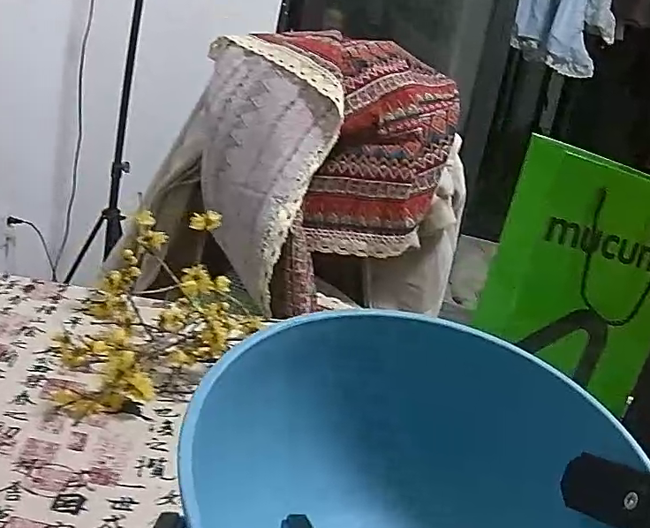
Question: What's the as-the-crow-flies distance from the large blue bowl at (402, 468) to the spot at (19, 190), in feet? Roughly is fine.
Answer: 5 ft.

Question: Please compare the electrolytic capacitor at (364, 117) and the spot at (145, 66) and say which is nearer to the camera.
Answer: Not visible.

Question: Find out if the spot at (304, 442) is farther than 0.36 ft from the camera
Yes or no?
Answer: Yes.

